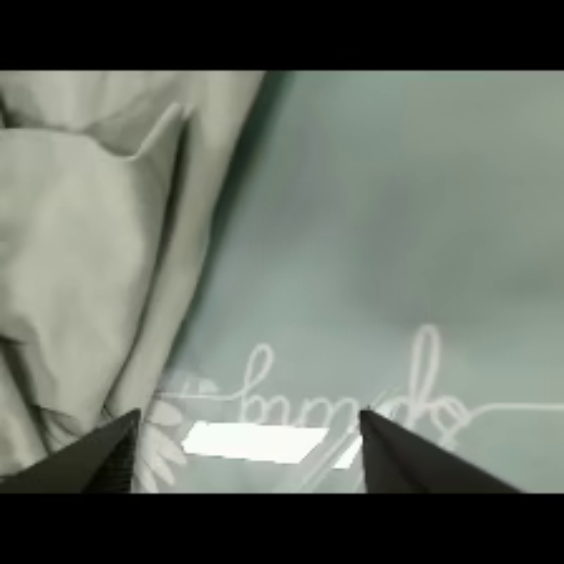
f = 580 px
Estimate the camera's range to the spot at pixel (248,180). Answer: 21.1cm.
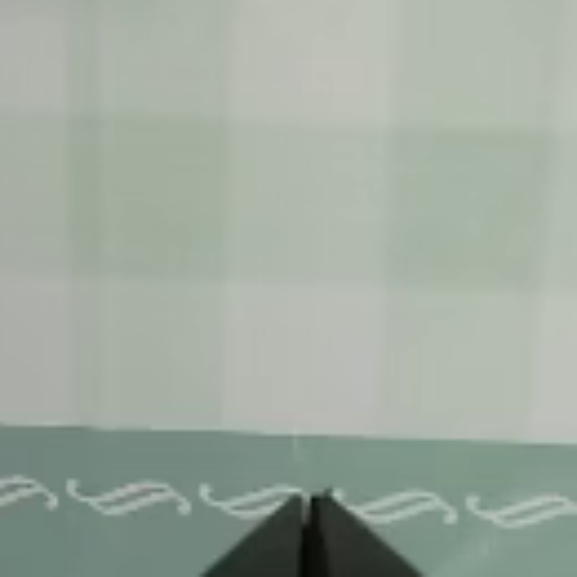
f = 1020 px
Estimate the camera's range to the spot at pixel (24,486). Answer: 28.5cm.
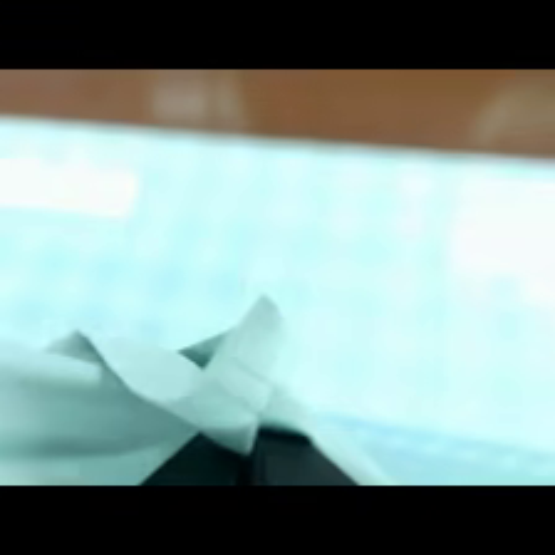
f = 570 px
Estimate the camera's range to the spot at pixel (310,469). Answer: 13.9cm.
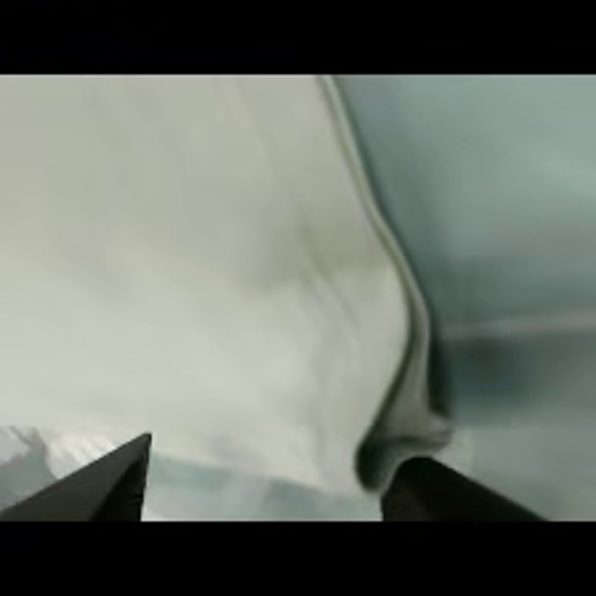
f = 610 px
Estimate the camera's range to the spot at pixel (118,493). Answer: 16.1cm.
